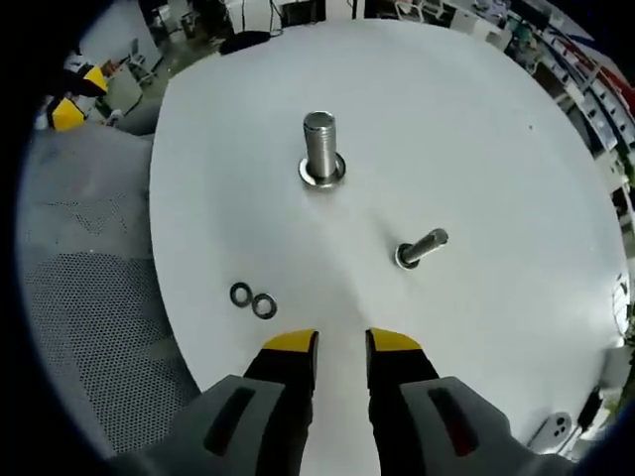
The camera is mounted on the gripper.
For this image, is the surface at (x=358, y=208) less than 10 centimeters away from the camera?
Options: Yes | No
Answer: No
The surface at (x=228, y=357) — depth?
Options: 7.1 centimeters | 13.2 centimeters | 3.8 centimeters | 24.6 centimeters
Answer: 13.2 centimeters
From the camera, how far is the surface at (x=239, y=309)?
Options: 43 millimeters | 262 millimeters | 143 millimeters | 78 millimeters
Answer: 143 millimeters
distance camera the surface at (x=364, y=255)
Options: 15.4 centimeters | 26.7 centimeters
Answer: 15.4 centimeters
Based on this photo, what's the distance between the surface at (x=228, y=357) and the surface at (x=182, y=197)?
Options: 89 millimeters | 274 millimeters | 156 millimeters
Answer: 156 millimeters
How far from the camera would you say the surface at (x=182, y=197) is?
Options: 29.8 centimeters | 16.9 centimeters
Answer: 16.9 centimeters
